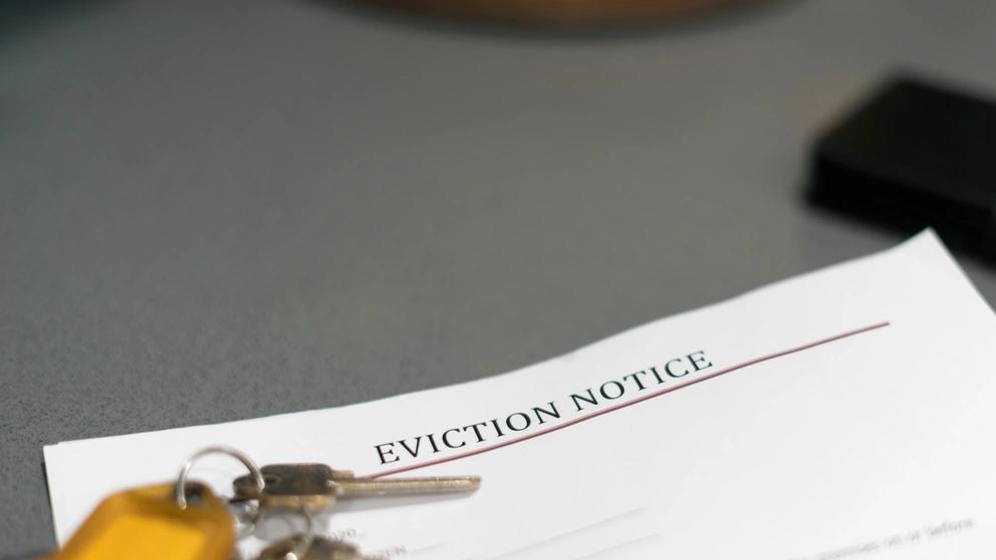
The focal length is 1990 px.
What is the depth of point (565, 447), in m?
0.420
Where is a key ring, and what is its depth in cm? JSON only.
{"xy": [206, 452], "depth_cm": 39.0}
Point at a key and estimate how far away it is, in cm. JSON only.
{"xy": [337, 486], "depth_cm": 40.3}
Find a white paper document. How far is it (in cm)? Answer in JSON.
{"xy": [635, 503], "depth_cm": 40.5}
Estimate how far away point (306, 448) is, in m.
0.422
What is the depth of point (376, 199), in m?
0.532
